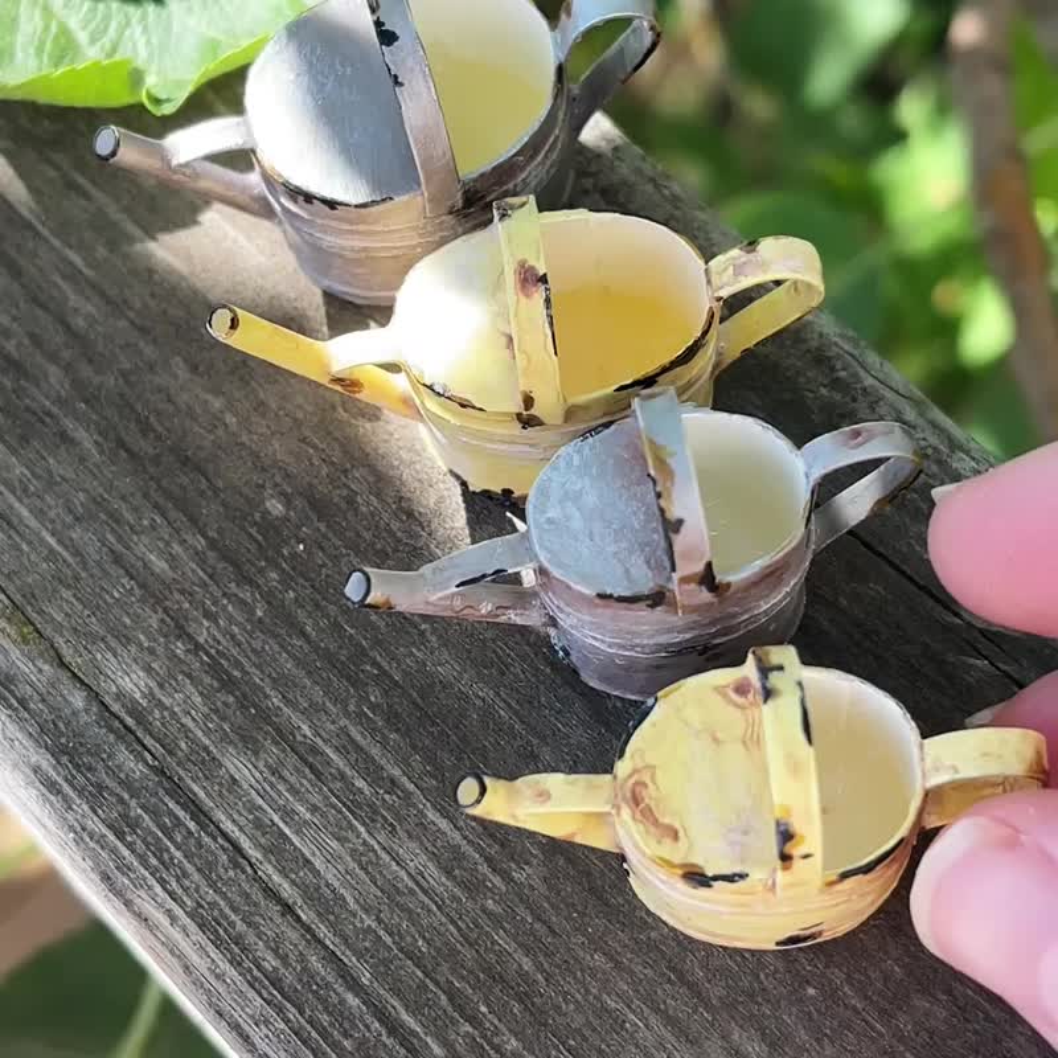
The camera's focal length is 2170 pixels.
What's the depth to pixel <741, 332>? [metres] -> Pixel <741, 332> sits about 0.172 m away.
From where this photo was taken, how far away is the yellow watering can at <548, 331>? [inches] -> Roughly 6.1 in.
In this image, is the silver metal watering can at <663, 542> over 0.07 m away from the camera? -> Yes
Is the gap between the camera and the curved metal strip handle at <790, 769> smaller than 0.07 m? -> No
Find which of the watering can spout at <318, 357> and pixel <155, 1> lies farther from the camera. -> Pixel <155, 1> is further.
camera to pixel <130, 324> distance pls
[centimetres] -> About 18.7 cm from the camera.
